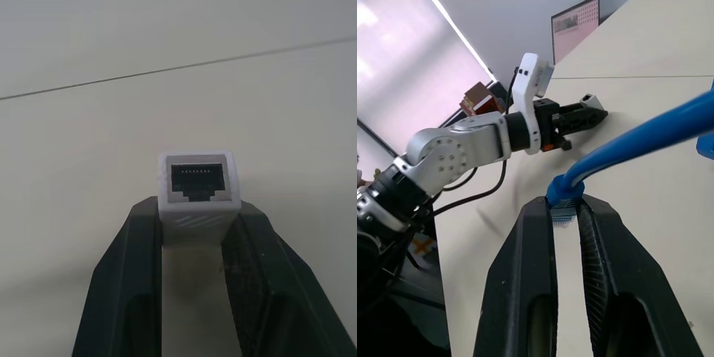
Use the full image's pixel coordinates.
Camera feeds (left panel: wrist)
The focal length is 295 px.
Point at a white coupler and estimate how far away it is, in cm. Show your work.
Pixel: (196, 179)
Endpoints: (157, 199), (240, 197)
Apparent size = √((240 - 157)² + (199 - 197)²) = 83 px
Real size ≈ 2.1 cm
Distance from the camera = focal length · real size / apparent size = 295 · 2.1 / 83 = 7.5 cm
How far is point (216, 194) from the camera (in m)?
0.076
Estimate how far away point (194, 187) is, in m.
0.077
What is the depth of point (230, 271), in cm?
8.0
